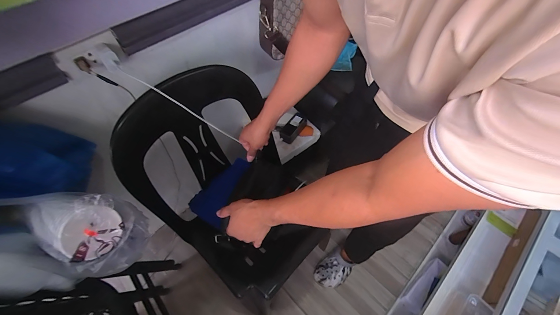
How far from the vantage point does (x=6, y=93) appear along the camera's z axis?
41.2 centimetres

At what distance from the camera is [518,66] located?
0.125 m

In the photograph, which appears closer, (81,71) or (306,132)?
(81,71)

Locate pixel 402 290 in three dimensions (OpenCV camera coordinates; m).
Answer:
(0.496, 0.540, 1.006)

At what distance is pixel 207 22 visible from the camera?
0.640 metres

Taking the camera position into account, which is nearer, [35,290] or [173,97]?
[35,290]

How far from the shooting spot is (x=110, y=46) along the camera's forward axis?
0.520 m

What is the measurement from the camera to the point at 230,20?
2.261 feet

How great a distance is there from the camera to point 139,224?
0.447 metres

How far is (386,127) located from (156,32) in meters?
0.551

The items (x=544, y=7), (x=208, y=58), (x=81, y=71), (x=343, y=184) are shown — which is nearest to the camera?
(x=544, y=7)

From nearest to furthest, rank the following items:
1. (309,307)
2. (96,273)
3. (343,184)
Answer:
(343,184) < (96,273) < (309,307)

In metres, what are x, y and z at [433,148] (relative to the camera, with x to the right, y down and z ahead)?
(0.124, -0.008, 0.201)

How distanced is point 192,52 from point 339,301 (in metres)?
1.046

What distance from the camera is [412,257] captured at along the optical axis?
3.495 ft

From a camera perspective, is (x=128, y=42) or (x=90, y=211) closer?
(x=90, y=211)

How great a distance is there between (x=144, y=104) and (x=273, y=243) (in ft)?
1.624

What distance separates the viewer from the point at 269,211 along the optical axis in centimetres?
43.6

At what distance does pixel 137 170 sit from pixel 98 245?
21.0cm

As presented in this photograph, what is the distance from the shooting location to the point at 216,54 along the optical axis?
742 millimetres

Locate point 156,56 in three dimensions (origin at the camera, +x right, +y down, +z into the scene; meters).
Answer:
(-0.297, -0.243, 0.598)

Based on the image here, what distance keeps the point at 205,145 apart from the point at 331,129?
1.931 feet

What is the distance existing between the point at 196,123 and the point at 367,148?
0.431 m
